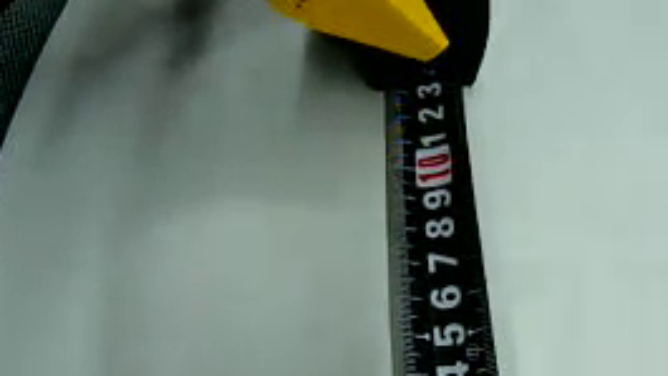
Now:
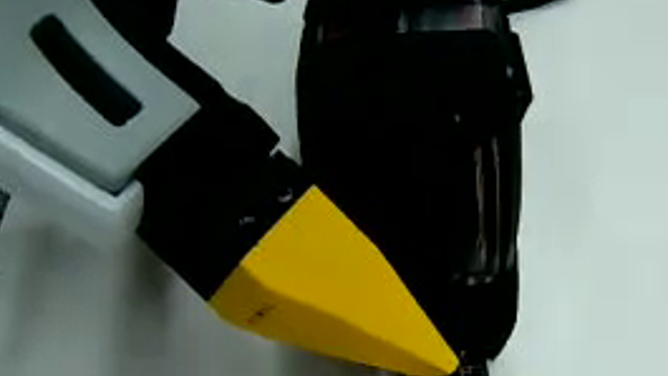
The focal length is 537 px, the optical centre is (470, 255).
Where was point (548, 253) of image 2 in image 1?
[517, 33]
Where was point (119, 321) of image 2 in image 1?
[150, 100]
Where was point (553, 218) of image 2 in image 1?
[522, 11]
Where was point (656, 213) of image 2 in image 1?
[609, 13]
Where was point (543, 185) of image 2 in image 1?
out of view
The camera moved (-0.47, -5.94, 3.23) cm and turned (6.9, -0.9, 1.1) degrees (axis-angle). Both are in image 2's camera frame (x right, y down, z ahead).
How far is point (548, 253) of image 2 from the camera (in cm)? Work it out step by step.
Match in image 1: (517, 33)
Lens distortion: too large to triangulate
Estimated depth ≈ 16.3 cm
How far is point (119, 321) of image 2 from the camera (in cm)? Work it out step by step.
Match in image 1: (150, 100)
Lens distortion: too large to triangulate
Estimated depth ≈ 15.4 cm
